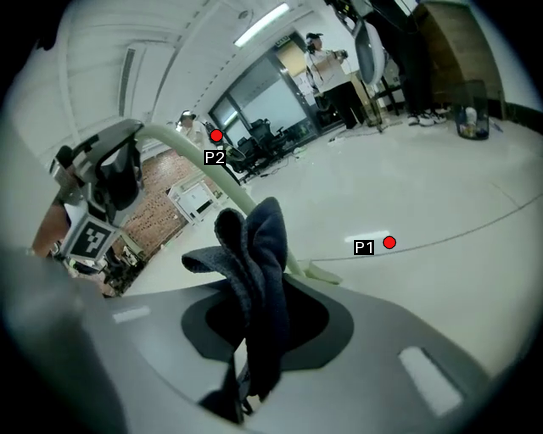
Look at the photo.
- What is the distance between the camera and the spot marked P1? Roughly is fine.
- I'd say 221mm.
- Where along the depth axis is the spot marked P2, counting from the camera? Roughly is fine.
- The spot marked P2 sits about 1605mm away.
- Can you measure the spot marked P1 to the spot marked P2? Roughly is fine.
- Estimated: 2106mm.
